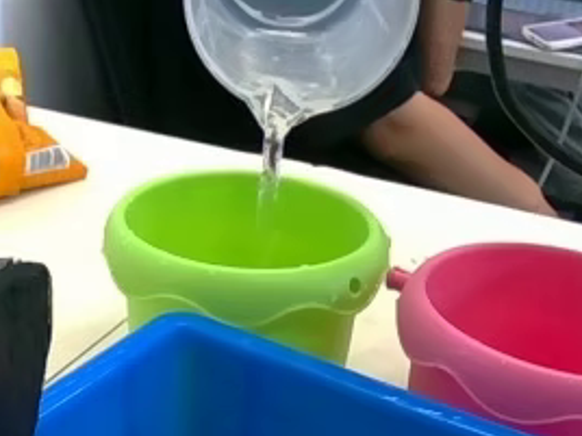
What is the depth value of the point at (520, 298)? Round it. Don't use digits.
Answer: Thirty-six centimetres
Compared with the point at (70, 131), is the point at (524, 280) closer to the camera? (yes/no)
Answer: Yes
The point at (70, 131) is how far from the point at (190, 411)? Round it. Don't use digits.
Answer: Forty-nine centimetres
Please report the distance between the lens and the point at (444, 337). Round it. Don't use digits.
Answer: Twenty-nine centimetres
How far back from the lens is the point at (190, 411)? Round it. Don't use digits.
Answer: Thirty centimetres
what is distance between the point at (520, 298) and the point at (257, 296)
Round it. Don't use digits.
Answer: Twelve centimetres
